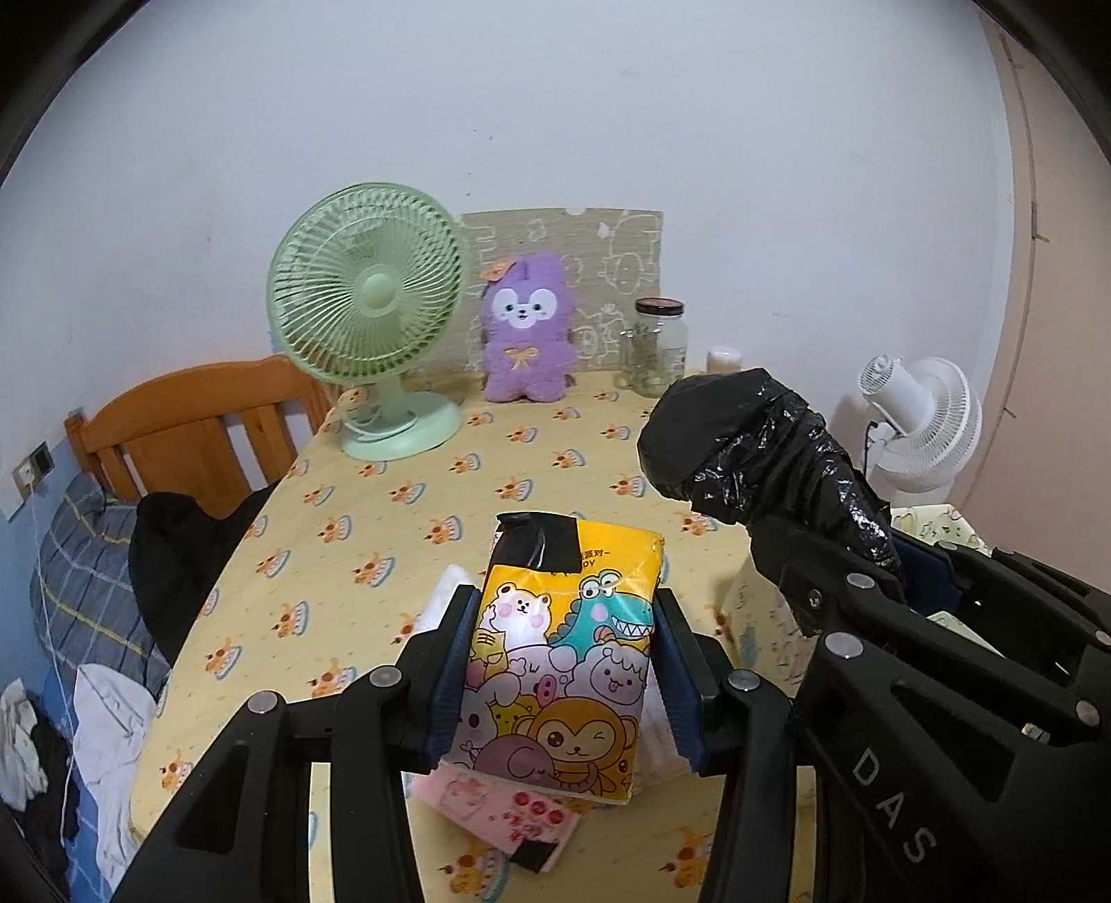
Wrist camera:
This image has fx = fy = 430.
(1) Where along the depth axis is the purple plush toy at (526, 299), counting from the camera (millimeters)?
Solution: 562
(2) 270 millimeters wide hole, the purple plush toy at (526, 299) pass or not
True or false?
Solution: true
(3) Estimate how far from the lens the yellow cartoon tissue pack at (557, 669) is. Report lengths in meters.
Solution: 0.094
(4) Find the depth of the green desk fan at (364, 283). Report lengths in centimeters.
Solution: 33.9
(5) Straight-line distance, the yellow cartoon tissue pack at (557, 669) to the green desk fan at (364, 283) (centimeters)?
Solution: 38.4
